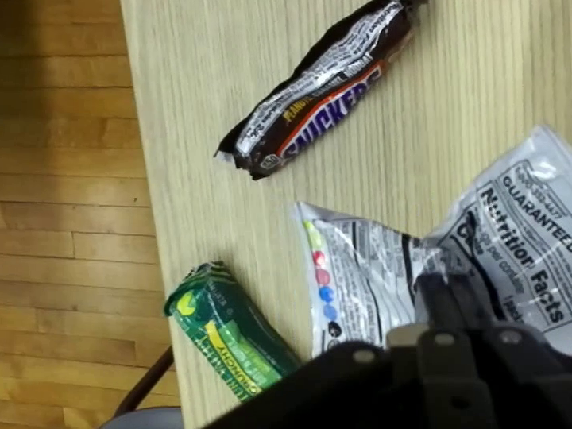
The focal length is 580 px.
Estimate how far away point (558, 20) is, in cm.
30.0
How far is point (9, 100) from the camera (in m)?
1.10
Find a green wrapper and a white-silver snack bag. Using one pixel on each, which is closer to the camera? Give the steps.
Green wrapper: at (240, 343), depth ~ 34.8 cm
White-silver snack bag: at (536, 236), depth ~ 16.8 cm
Depths: 16.8 < 34.8
Closer to the camera: white-silver snack bag
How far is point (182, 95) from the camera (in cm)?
35.4
